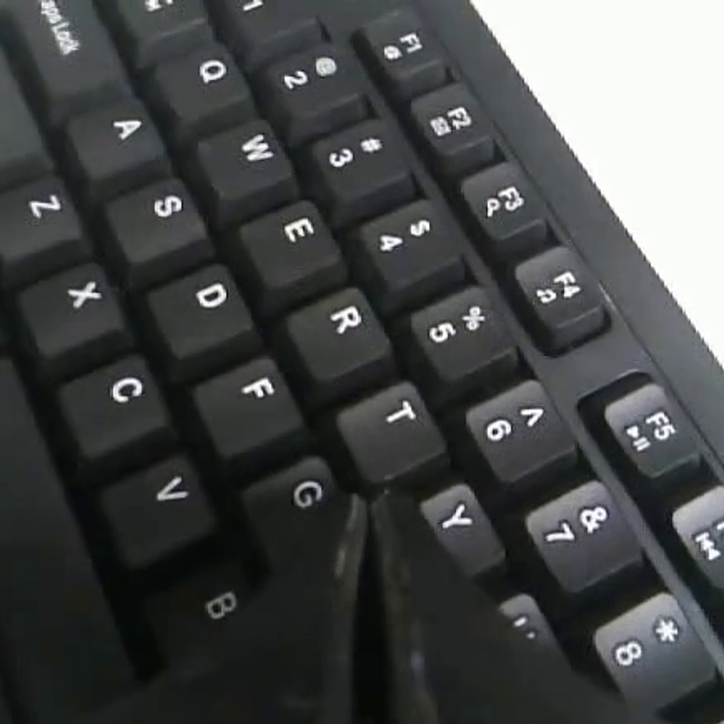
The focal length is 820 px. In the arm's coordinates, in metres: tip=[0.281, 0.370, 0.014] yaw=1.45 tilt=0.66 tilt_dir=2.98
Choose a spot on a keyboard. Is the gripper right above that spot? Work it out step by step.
Keyboard: pixel (160, 218)
Spot straight below the gripper: (364, 599)
Offset right in the image ≈ -0.037 m
Offset up in the image ≈ 0.064 m
Image right, in the arm's axes = (cos(yaw), sin(yaw)) = (cos(1.45), sin(1.45)) = (0.121, 0.993)
Image up, in the arm's axes = (-sin(yaw), cos(yaw)) = (-0.993, 0.121)
Move = offset right * image right + offset up * image up = -0.037 * (0.121, 0.993) + 0.064 * (-0.993, 0.121) = (-0.068, -0.029) m
Goal = tip + move = (0.281, 0.370) + (-0.068, -0.029) = (0.213, 0.341) m
Distance to move = sqrt((-0.068)^2 + (-0.029)^2) = 0.074 m
Lined up (within 0.02 m)? 0.074 >= 0.02, so no
